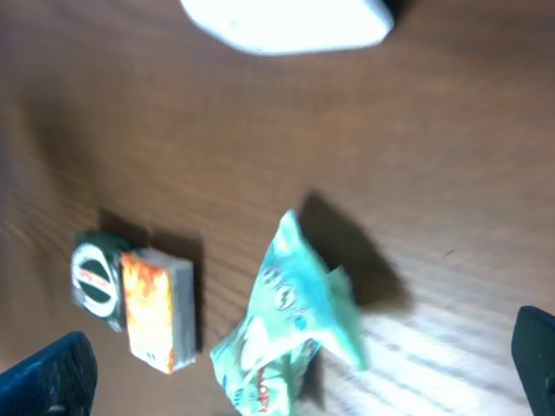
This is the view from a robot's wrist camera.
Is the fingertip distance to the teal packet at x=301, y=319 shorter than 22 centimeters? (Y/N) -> Y.
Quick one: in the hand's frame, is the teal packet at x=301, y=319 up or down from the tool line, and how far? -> 5.7 centimeters down.
